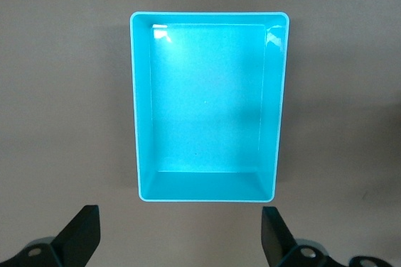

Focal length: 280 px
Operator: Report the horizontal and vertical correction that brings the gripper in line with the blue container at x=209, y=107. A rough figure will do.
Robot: 33 millimetres right, 50 millimetres up
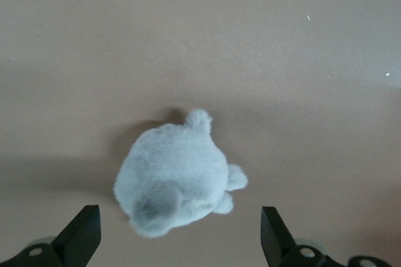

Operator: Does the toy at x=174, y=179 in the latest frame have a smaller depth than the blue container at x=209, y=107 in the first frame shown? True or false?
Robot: true
